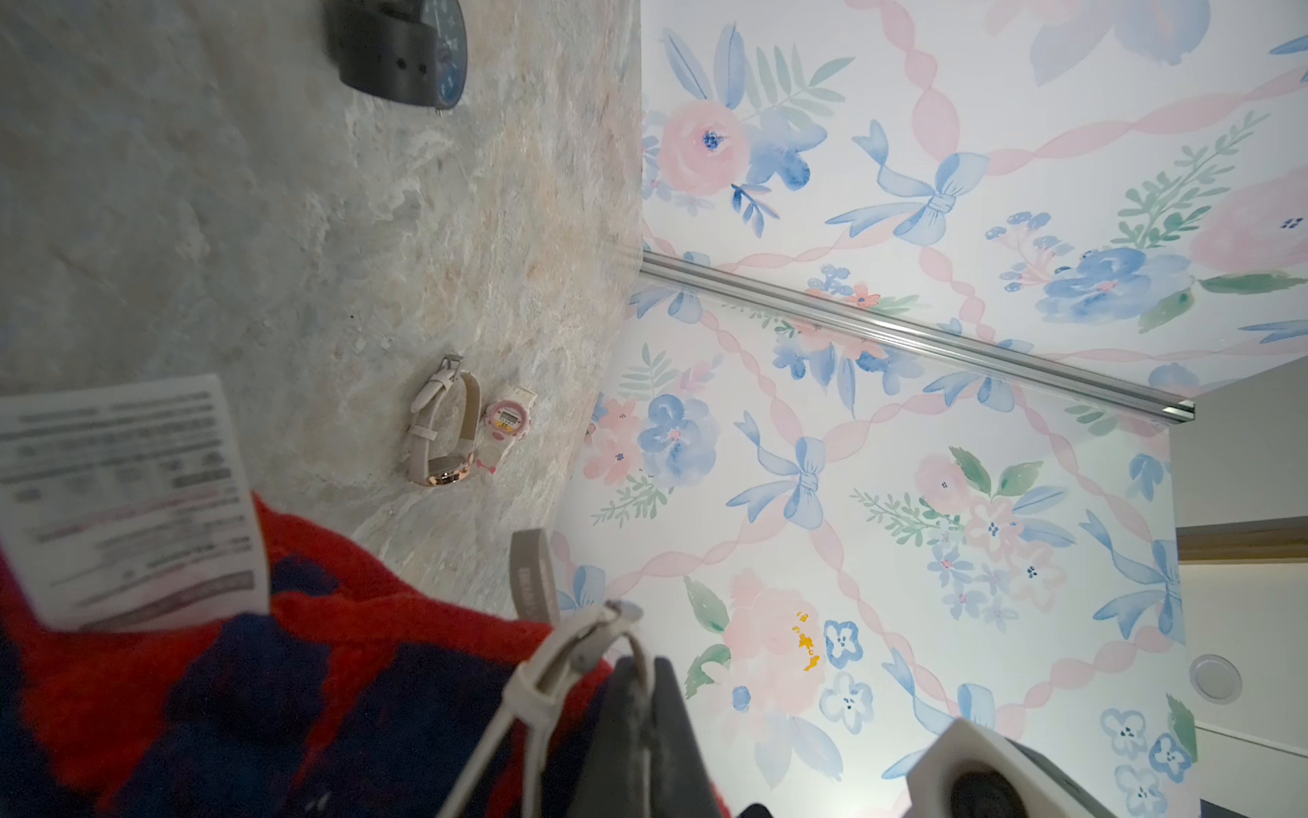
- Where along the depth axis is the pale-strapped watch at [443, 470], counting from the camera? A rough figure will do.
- 0.26 m
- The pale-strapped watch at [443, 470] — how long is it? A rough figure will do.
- 0.07 m
